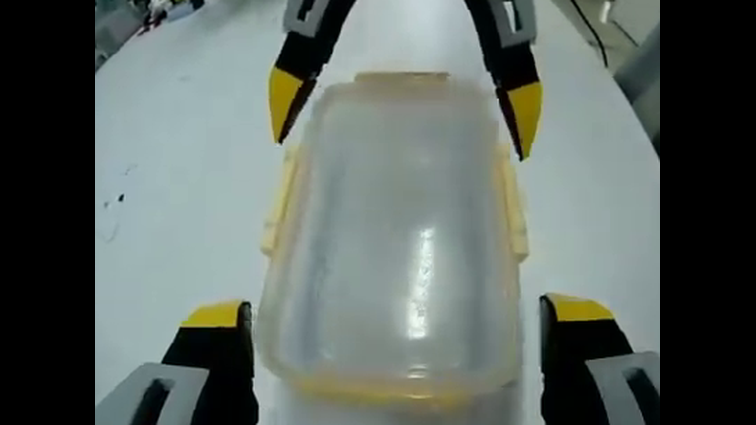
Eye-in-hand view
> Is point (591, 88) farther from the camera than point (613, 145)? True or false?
true
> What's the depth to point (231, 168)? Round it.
25 centimeters or so.
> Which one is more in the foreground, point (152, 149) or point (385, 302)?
Pretty sure it's point (385, 302).
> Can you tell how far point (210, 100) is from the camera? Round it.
Approximately 30 centimeters.
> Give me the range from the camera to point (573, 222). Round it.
Around 19 centimeters.
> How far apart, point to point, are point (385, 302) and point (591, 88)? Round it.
Close to 32 centimeters.
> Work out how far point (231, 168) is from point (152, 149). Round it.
15 centimeters
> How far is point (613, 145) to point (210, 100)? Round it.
roughly 45 centimeters
